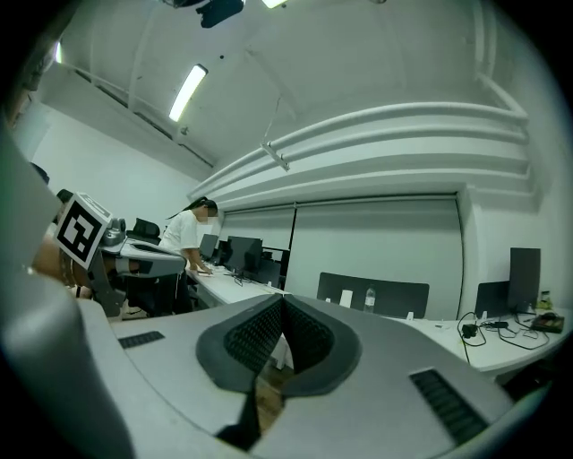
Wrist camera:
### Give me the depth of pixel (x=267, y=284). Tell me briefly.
Roughly 1.31 m.

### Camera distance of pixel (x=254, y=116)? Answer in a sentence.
I'd estimate 1.94 m.

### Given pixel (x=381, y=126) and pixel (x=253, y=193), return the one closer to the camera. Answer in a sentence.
That's pixel (x=381, y=126).

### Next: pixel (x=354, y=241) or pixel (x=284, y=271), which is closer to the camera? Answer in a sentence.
I'd say pixel (x=354, y=241).

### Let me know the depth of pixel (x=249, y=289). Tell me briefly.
Maybe 1.09 m.

